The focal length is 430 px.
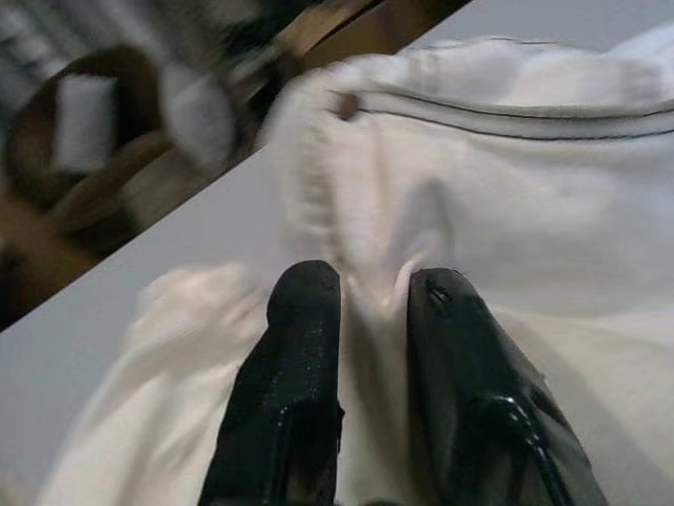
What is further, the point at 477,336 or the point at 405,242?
the point at 405,242

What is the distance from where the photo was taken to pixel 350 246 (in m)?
0.10

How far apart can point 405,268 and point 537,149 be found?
0.161ft

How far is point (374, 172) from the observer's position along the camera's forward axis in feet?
0.36

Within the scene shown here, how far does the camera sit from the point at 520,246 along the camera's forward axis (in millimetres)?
104

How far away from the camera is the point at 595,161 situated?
10.4 centimetres

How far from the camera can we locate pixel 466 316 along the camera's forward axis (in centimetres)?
7.1

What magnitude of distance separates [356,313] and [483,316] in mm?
30

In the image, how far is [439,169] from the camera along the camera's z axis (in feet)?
0.35

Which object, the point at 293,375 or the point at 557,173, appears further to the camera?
the point at 557,173

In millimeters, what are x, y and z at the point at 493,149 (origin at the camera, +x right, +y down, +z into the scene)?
(41, -28, 113)

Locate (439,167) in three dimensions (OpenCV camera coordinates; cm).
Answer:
(2.5, -2.2, 10.9)

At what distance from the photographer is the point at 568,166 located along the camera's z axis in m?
0.11

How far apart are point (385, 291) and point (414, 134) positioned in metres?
0.05

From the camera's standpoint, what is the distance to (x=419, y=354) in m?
0.07

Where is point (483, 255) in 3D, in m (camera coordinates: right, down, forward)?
(0.036, 0.000, 0.106)

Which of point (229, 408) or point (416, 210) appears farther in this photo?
point (416, 210)

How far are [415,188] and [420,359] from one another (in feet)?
0.15

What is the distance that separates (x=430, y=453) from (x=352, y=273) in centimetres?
4.1

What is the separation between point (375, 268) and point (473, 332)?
0.03 m

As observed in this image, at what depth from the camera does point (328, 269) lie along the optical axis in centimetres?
8.7
